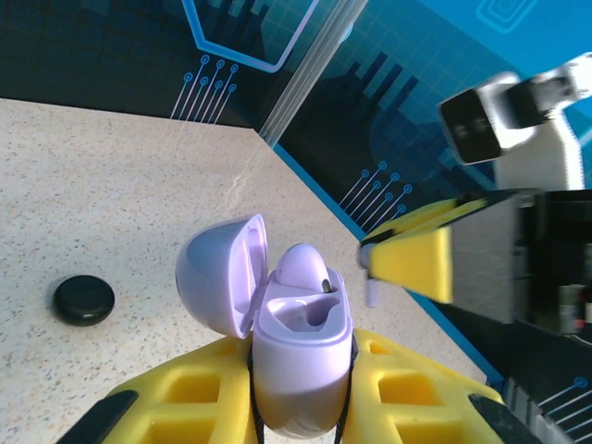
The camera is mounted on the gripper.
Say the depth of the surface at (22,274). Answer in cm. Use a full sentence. The range from the camera to the surface at (22,274) is 31.7 centimetres.
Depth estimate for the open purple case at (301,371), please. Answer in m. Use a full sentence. Measured from the camera, the open purple case at (301,371) is 0.063 metres away.
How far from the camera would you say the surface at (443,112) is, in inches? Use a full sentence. The distance between the lens and the surface at (443,112) is 8.2 inches.
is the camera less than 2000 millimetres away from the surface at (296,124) yes
